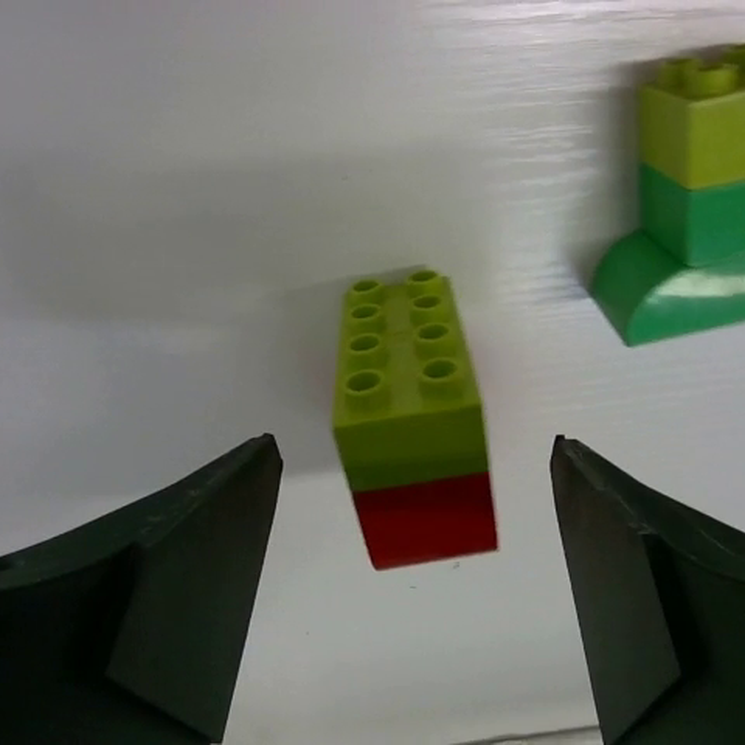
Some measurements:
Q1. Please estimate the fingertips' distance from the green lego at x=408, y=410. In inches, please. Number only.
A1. 1.1

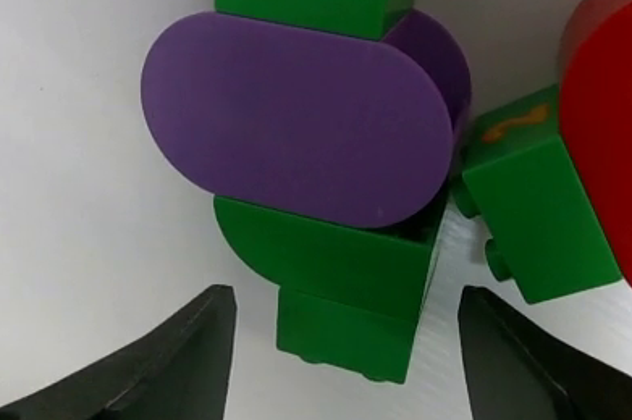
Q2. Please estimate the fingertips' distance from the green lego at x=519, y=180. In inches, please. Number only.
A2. 2.1

